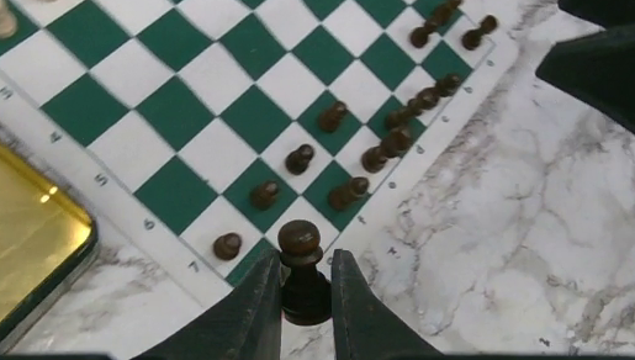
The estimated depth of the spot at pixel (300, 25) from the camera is 39.1 centimeters.
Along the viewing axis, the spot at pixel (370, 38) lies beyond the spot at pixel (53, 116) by 9.1 centimeters.
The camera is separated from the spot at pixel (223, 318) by 9.5 centimeters.
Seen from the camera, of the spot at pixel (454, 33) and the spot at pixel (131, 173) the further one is the spot at pixel (454, 33).
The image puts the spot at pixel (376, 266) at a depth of 35.7 centimeters.
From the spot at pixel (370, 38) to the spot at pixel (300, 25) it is 5.6 centimeters.
